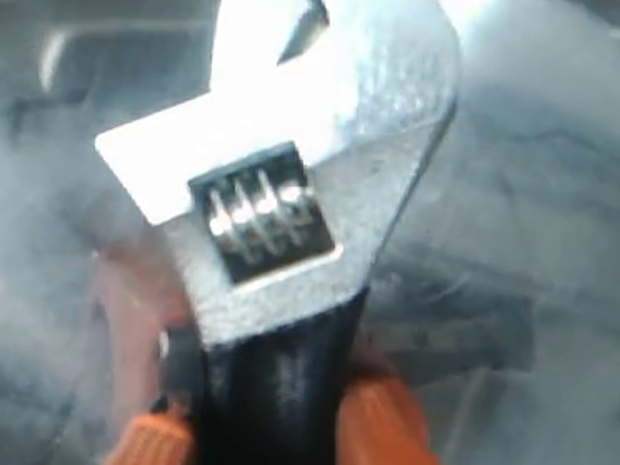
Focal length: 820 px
camera depth of the spot at (565, 440) = 4.8 inches.
depth at the spot at (337, 214) = 4.4 inches.
true distance the spot at (252, 345) to the spot at (375, 279) = 0.8 inches.
spatial distance the spot at (72, 350) to the spot at (565, 440) = 2.9 inches.
measured depth of the spot at (252, 345) = 4.3 inches.
Euclidean the spot at (337, 214)–the spot at (349, 195) = 0.1 inches.
the spot at (444, 190) z distance from camera = 4.5 inches.
camera depth of the spot at (72, 350) = 4.8 inches.
